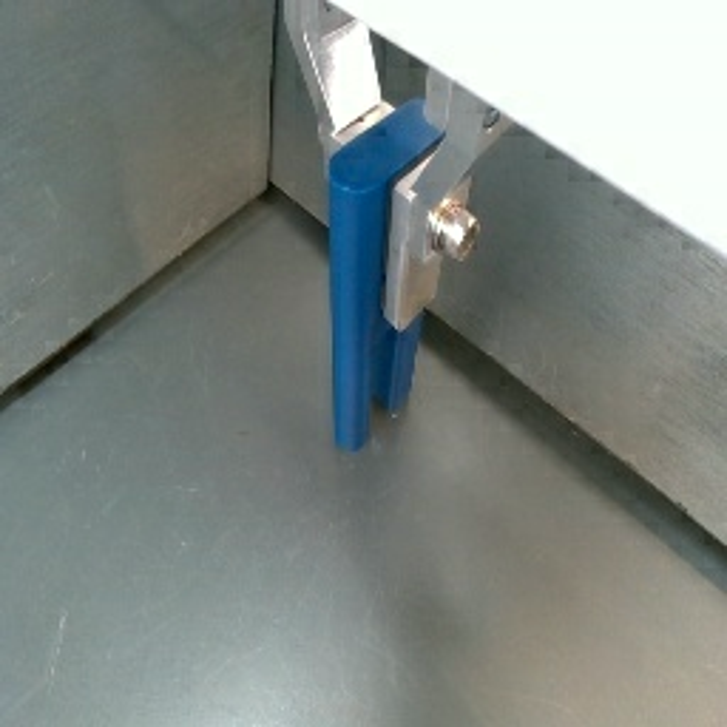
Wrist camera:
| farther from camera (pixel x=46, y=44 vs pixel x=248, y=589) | pixel x=46, y=44 |
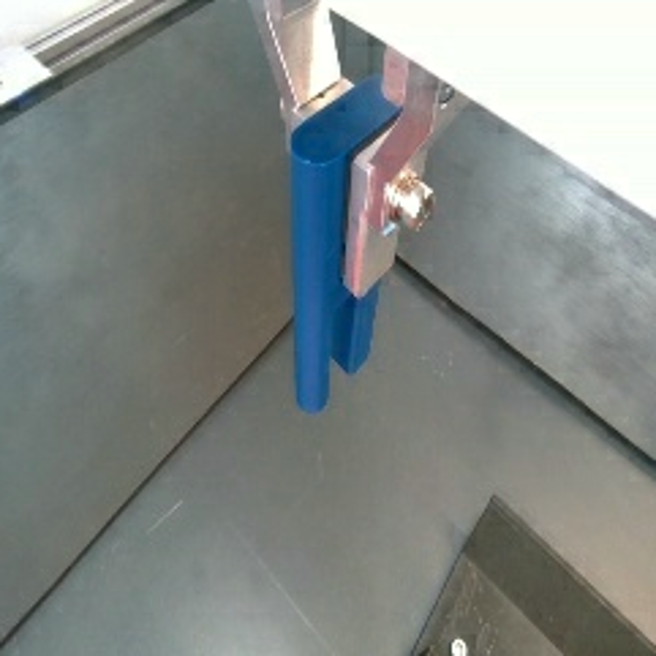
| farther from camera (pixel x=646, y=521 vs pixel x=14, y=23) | pixel x=14, y=23 |
